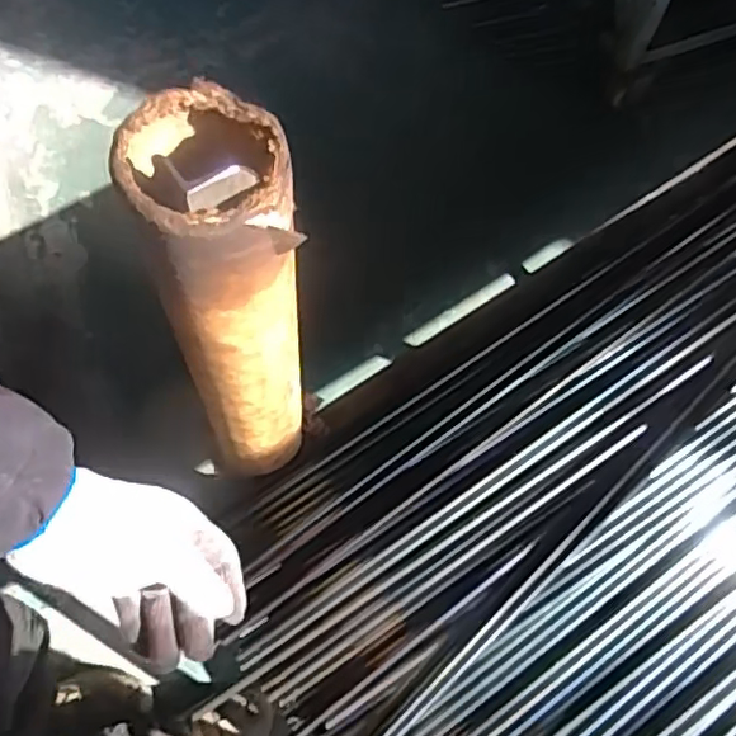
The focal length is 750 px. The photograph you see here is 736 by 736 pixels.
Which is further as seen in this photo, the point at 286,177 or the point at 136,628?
the point at 136,628

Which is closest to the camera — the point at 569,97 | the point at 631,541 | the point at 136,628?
the point at 136,628

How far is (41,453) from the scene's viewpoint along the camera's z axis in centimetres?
42.9

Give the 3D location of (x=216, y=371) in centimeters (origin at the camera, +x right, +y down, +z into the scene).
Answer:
(-10.3, 0.2, 51.0)

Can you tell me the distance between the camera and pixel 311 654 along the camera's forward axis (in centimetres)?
71.6

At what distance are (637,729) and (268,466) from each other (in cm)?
42.2

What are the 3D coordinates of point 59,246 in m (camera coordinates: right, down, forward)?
(-0.638, -0.250, 1.553)

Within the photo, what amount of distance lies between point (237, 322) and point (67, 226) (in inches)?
50.51

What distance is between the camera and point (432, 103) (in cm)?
182.1

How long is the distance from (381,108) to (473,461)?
4.248ft

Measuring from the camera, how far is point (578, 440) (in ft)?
2.65

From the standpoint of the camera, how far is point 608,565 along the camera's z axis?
30.25 inches

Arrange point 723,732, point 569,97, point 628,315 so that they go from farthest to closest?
point 569,97 → point 628,315 → point 723,732

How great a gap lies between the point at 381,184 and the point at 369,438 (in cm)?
137.5

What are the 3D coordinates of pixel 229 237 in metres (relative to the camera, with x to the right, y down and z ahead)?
(-0.066, -0.062, 0.358)

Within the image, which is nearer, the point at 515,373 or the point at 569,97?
the point at 515,373

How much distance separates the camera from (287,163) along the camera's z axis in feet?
1.20

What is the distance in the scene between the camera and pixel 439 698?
27.95 inches

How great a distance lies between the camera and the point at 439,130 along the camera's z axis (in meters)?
1.88

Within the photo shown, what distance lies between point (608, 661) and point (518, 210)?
148.9 centimetres

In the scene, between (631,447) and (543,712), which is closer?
(543,712)

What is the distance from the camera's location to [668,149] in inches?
73.54

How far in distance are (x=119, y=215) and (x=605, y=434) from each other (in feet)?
3.89
